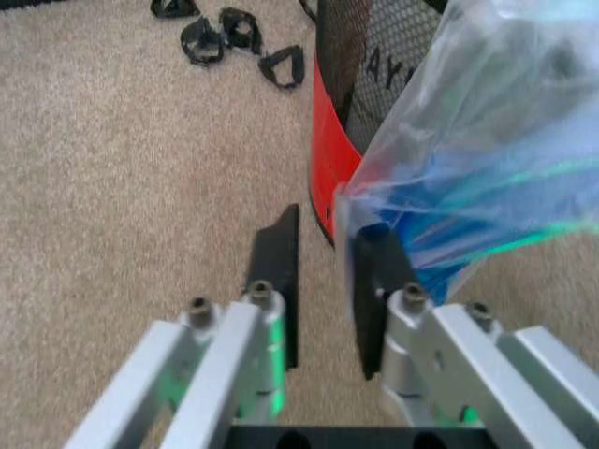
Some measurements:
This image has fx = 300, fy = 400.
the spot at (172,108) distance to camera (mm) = 397
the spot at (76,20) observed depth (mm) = 423
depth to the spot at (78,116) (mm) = 381
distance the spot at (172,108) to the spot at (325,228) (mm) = 235
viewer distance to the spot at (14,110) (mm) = 377
